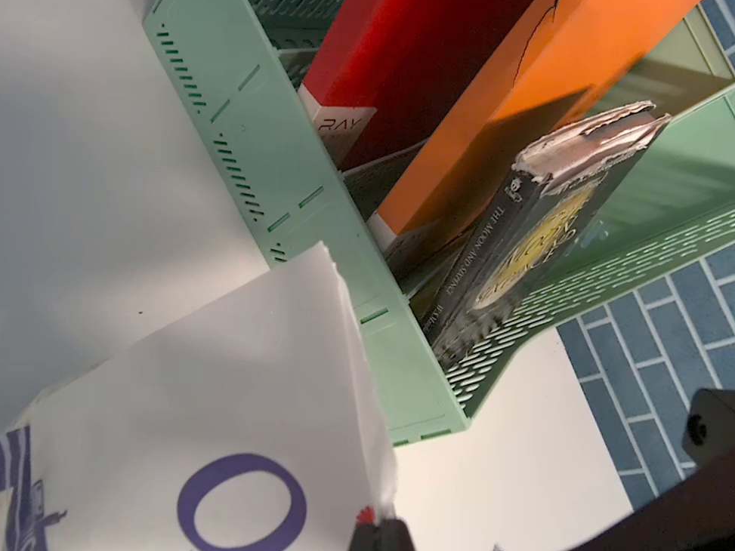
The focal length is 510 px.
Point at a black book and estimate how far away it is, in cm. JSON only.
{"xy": [570, 168], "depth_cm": 24.4}
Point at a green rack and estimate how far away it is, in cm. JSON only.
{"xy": [238, 21], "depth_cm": 30.5}
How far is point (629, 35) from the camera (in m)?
0.303
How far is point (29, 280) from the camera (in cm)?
24.7
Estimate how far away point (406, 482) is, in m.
0.368
